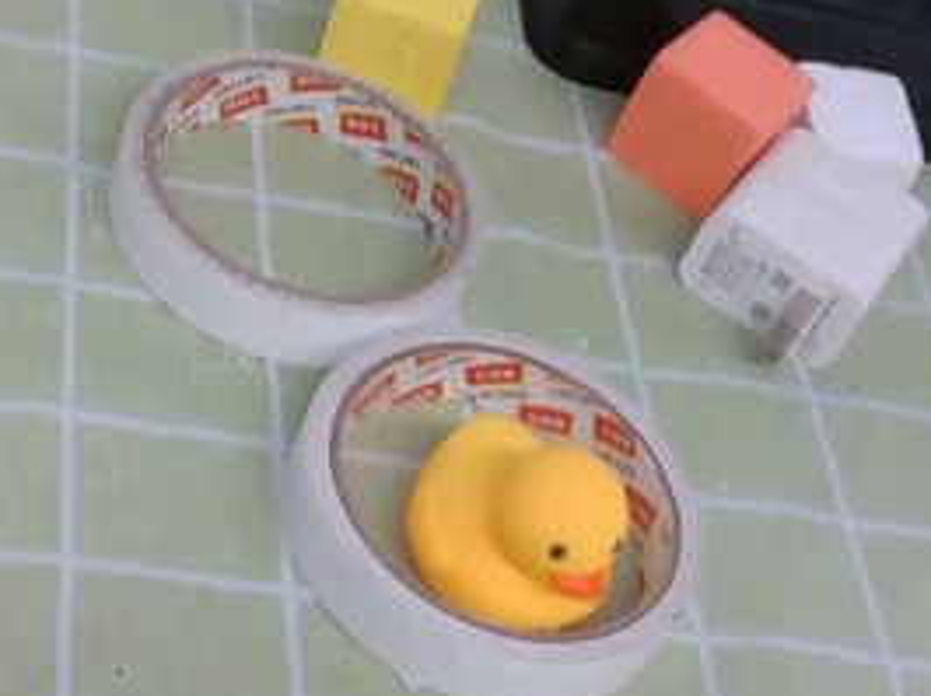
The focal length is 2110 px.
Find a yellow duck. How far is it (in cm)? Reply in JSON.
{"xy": [516, 519], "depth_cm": 44.5}
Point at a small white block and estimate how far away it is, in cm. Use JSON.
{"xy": [803, 246], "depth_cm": 54.1}
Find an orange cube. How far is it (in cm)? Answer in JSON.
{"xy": [719, 96], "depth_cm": 56.5}
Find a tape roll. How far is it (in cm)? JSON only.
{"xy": [299, 327], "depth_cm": 49.1}
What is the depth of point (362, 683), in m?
0.440
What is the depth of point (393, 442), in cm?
49.0
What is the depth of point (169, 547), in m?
0.449
